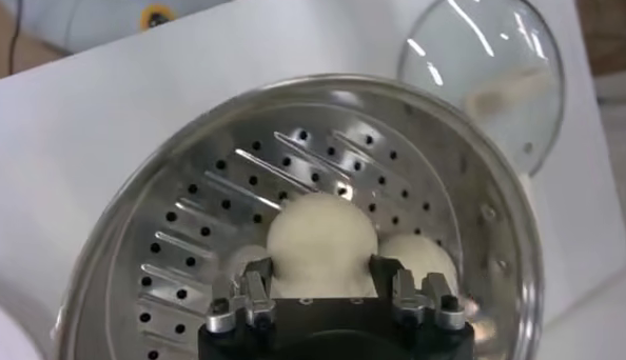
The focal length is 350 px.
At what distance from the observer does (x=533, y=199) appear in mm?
534

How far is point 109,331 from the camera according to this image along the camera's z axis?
0.20 m

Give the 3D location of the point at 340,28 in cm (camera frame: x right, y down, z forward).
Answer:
(3.3, -18.2, 42.0)

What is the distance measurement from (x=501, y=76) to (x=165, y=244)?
1.615 ft

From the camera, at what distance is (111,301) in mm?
207

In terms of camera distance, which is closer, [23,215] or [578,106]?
[23,215]

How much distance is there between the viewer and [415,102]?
0.673 ft

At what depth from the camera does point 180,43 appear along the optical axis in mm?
363

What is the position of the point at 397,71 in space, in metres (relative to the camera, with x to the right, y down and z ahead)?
(0.108, -0.139, 0.446)

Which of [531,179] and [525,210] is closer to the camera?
[525,210]

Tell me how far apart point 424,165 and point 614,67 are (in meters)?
1.31

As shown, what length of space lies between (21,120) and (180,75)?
153 millimetres

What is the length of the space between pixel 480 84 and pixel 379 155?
0.30m

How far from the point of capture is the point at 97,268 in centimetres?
18.4

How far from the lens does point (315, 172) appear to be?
0.26 m

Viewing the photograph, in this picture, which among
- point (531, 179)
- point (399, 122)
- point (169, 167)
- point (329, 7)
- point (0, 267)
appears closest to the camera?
point (169, 167)

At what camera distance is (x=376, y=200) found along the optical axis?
0.28 metres

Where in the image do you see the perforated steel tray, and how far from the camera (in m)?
[190, 240], 0.234 m
